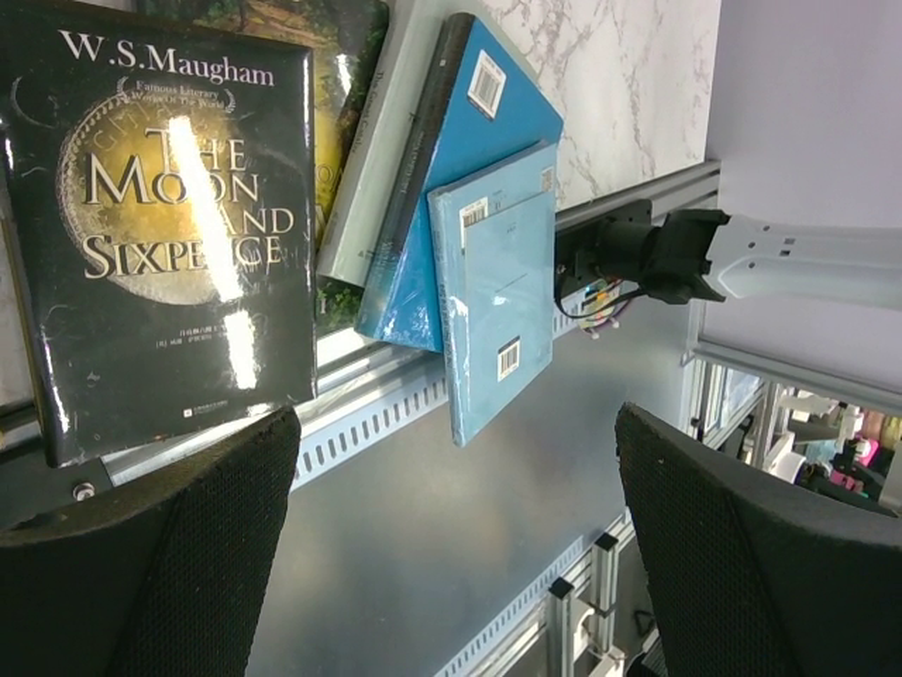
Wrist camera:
### Left or right of the claw is the teal book at (493, 217)?
a) left b) right
b

### Give the horizontal offset in the image from the fingertips to the black book at (158, 137).
a) left: 14.6 cm b) right: 14.6 cm
a

### 7 cm forward along the gripper axis — would that still leave it short of the black book at (158, 137)?
a) No b) Yes
b

